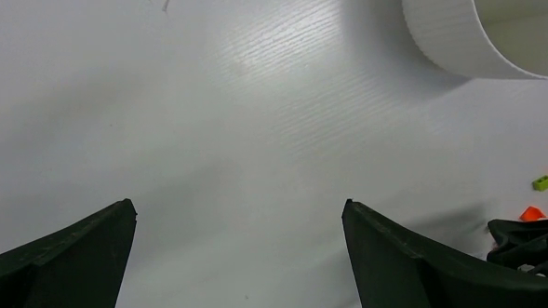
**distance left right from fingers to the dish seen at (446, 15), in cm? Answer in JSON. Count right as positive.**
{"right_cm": 13.5}

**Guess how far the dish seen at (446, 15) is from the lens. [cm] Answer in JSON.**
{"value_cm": 23.9}

